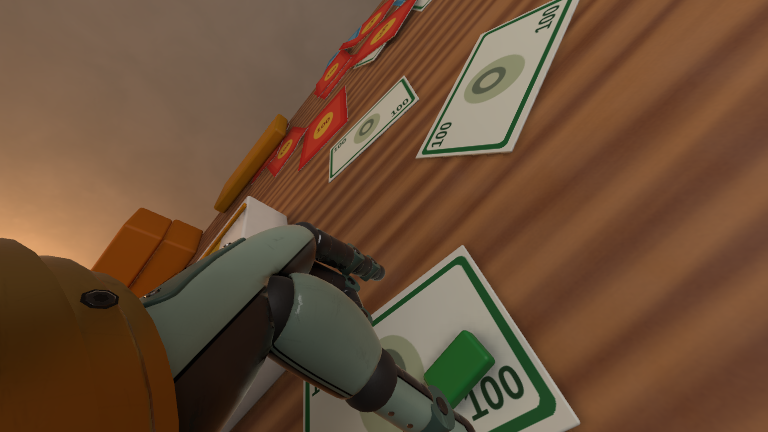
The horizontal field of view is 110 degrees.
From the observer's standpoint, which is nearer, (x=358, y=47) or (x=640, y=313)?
(x=640, y=313)

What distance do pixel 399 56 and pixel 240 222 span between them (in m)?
0.485

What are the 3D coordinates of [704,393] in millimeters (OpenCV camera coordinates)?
(135, 75, 113)

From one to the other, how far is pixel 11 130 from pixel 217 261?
2227mm

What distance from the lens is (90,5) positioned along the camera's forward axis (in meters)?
1.229

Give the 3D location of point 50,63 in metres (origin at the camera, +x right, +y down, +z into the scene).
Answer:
(-1.569, -0.717, 1.269)

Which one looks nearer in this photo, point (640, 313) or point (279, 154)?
point (640, 313)

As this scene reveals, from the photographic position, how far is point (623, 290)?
0.147 meters

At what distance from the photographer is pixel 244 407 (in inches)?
12.53

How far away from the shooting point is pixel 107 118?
1.429 m

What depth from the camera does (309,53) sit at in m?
1.606

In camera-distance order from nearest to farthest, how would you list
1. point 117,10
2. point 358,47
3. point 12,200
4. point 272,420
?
point 272,420 < point 358,47 < point 117,10 < point 12,200

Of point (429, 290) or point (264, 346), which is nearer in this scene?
point (264, 346)

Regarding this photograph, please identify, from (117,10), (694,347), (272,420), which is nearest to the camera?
(694,347)

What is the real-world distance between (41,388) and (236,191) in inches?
48.16

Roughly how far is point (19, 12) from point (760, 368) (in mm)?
2239

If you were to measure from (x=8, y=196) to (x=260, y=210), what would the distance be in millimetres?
1990

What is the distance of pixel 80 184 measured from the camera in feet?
4.982

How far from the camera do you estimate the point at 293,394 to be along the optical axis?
0.947 ft

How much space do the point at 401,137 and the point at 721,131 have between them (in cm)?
31.3

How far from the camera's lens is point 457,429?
95mm

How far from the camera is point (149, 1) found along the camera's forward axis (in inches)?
50.65

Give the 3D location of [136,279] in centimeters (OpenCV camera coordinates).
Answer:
(-100.3, 25.7, 109.4)
